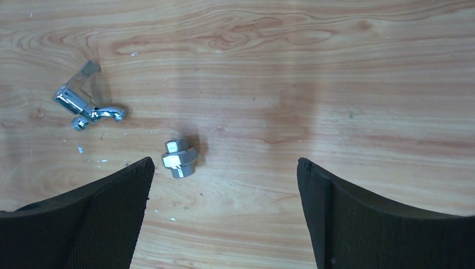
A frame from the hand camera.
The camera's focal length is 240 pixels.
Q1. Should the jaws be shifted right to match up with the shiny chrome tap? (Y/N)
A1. N.

